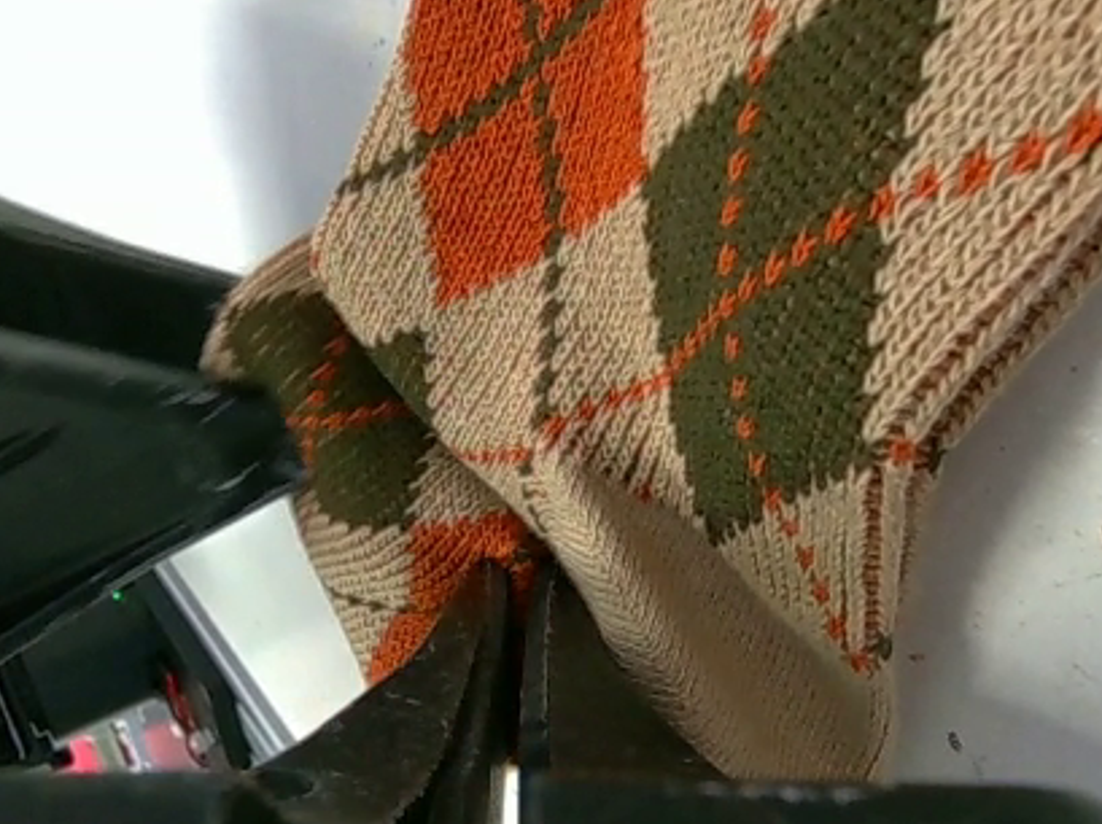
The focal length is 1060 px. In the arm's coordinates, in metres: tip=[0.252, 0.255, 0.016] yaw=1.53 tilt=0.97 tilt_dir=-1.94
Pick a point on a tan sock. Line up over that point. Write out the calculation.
Tan sock: at (774, 111)
Where the gripper would land: (576, 563)
Error right in the picture ≈ 0.038 m
Error up in the picture ≈ 0.076 m
Picture right, in the arm's axes = (cos(yaw), sin(yaw)) = (cos(1.53), sin(1.53)) = (0.041, 0.999)
Picture up, in the arm's axes = (-sin(yaw), cos(yaw)) = (-0.999, 0.041)
Move = error right × picture right + error up × picture up = 0.038 × (0.041, 0.999) + 0.076 × (-0.999, 0.041) = (-0.074, 0.041) m
Target = tip + move = (0.252, 0.255) + (-0.074, 0.041) = (0.178, 0.296) m
Length of the move = √((-0.074)² + 0.041²) = 0.085 m
Lined up to begin with (within 0.02 m)? 0.085 ≥ 0.02, so no
